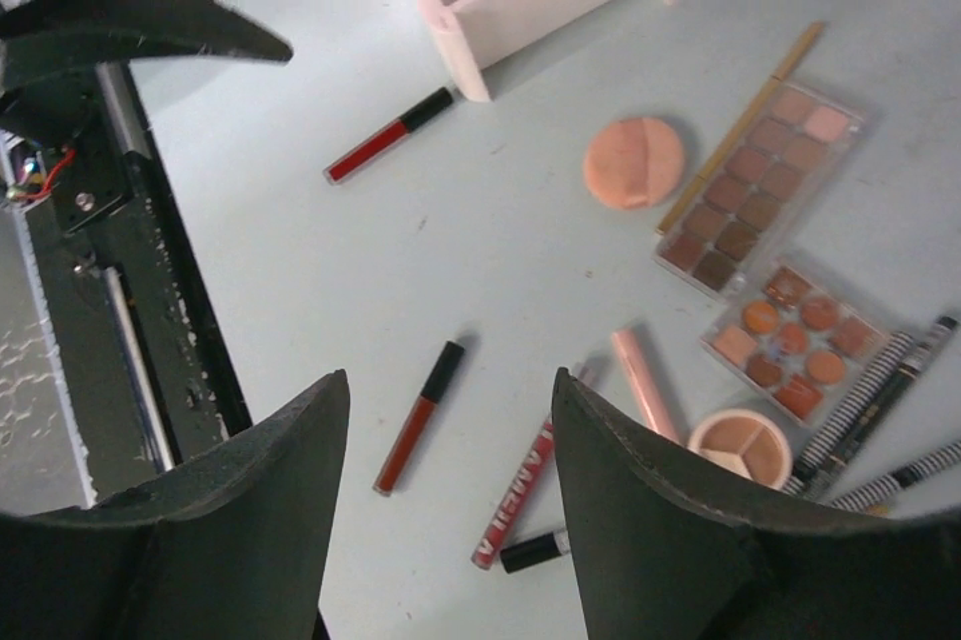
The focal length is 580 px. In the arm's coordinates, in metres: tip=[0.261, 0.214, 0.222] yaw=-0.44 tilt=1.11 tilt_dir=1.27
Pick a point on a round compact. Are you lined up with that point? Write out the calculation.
Round compact: pixel (739, 446)
Going straight down, the gripper lands at: (542, 413)
Error right in the picture ≈ 0.104 m
Error up in the picture ≈ -0.019 m
Picture right, in the arm's axes = (cos(yaw), sin(yaw)) = (cos(-0.44), sin(-0.44)) = (0.905, -0.426)
Picture up, in the arm's axes = (-sin(yaw), cos(yaw)) = (0.426, 0.905)
Move = error right * picture right + error up * picture up = 0.104 * (0.905, -0.426) + (-0.019) * (0.426, 0.905) = (0.086, -0.061) m
Target = tip + move = (0.261, 0.214) + (0.086, -0.061) = (0.347, 0.153) m
Distance to move = sqrt(0.086^2 + (-0.061)^2) = 0.105 m
Lined up (within 0.02 m)? 0.105 >= 0.02, so no
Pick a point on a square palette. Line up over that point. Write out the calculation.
Square palette: pixel (794, 338)
Going straight down, the gripper lands at: (542, 413)
Error right in the picture ≈ 0.139 m
Error up in the picture ≈ 0.039 m
Picture right, in the arm's axes = (cos(yaw), sin(yaw)) = (cos(-0.44), sin(-0.44)) = (0.905, -0.426)
Picture up, in the arm's axes = (-sin(yaw), cos(yaw)) = (0.426, 0.905)
Move = error right * picture right + error up * picture up = 0.139 * (0.905, -0.426) + 0.039 * (0.426, 0.905) = (0.142, -0.024) m
Target = tip + move = (0.261, 0.214) + (0.142, -0.024) = (0.403, 0.190) m
Distance to move = sqrt(0.142^2 + (-0.024)^2) = 0.144 m
Lined up before moving (within 0.02 m)? 0.144 >= 0.02, so no
